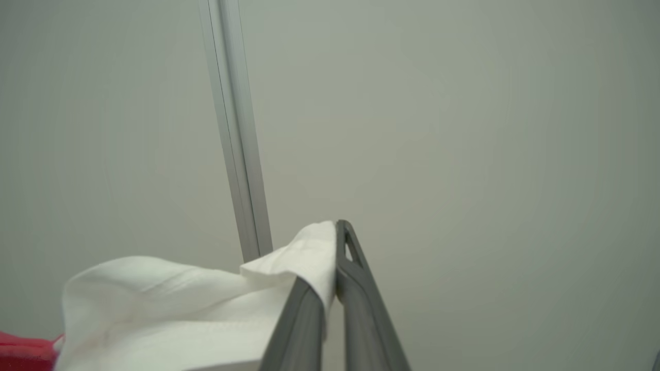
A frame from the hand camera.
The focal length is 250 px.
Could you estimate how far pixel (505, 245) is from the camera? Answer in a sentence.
In this image, the depth of pixel (505, 245) is roughly 40.3 cm.

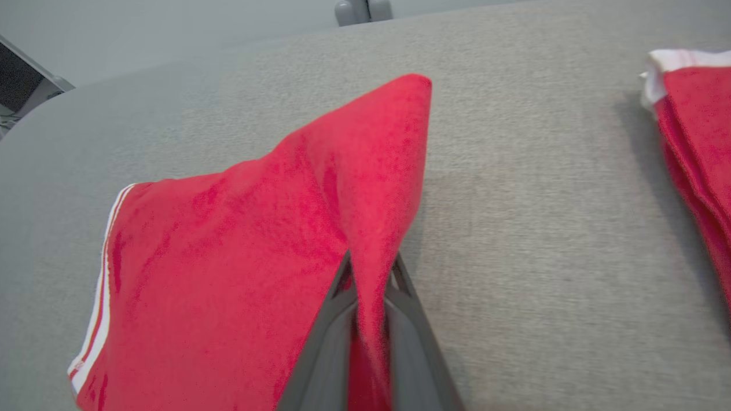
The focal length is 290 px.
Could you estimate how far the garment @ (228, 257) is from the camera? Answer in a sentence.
In this image, the depth of the garment @ (228, 257) is roughly 15.0 cm.

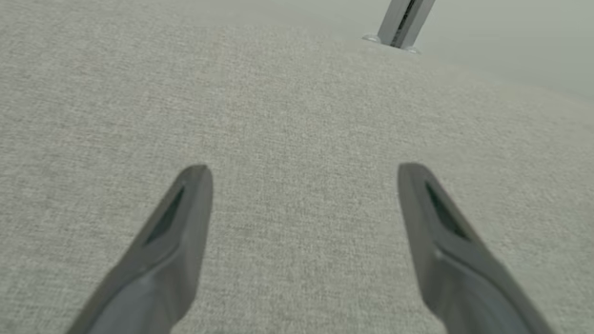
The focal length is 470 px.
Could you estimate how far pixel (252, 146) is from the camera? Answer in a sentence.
In this image, the depth of pixel (252, 146) is roughly 23.9 cm.

